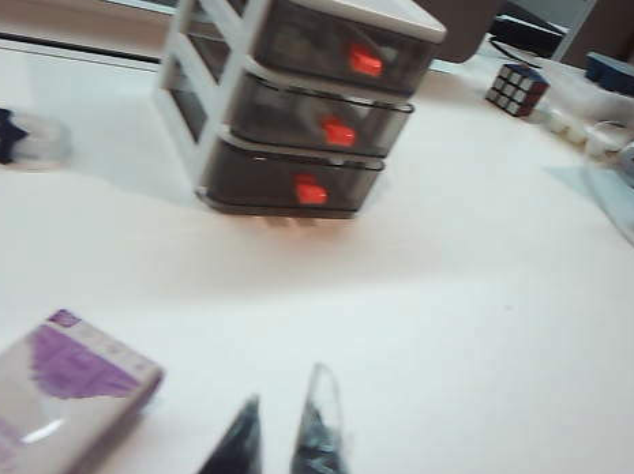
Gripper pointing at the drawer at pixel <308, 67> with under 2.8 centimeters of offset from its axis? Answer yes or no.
No.

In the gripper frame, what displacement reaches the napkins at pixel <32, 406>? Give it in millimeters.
102 left; 99 down; 88 forward

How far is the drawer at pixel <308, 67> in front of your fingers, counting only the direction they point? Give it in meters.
0.31

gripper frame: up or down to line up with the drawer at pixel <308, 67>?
down

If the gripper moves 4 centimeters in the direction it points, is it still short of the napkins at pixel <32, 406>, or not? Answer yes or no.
Yes.

